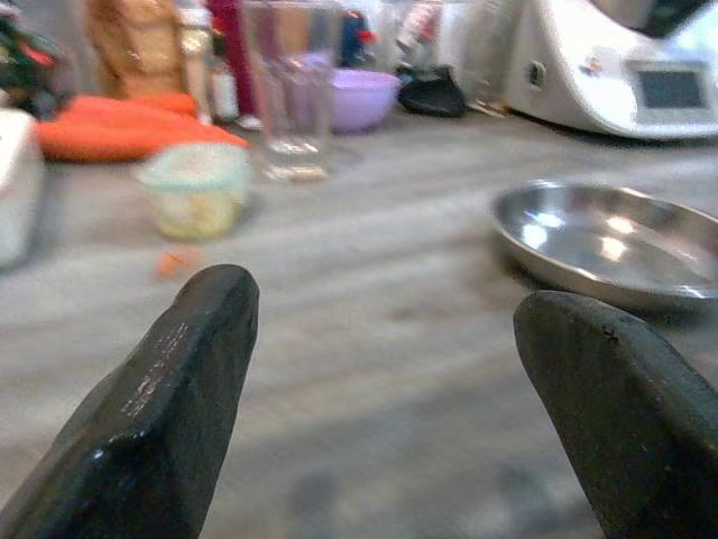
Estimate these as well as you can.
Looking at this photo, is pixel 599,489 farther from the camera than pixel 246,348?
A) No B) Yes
A)
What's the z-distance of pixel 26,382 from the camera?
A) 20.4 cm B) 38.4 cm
A)
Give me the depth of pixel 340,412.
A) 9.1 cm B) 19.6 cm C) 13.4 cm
B)
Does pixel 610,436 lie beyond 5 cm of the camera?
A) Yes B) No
A)
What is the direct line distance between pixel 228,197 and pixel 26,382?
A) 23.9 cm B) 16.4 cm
B)
